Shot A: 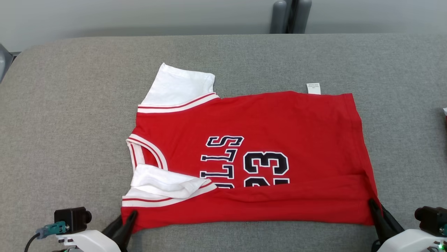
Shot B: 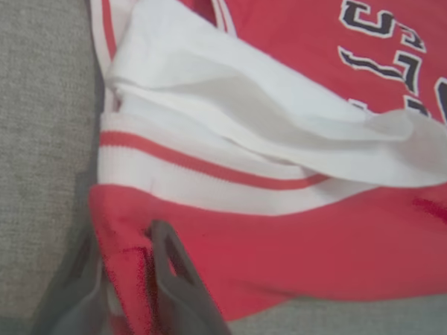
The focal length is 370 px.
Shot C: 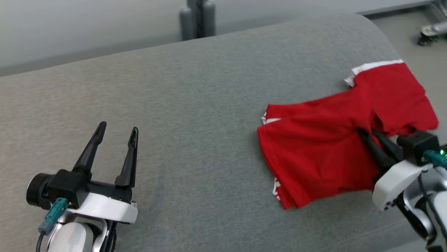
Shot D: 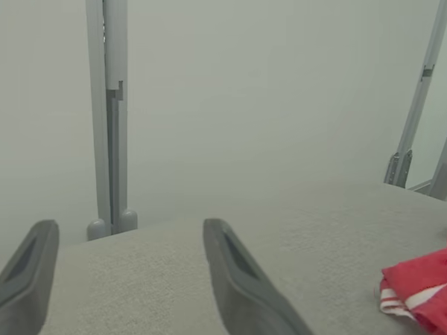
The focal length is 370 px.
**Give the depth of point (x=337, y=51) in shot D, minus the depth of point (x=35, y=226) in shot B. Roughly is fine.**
0.91 m

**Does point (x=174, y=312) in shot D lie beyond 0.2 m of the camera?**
yes

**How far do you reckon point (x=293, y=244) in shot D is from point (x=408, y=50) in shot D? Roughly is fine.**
0.98 m

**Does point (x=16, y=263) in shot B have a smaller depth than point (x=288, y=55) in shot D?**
yes

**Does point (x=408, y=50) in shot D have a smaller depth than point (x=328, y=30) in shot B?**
no

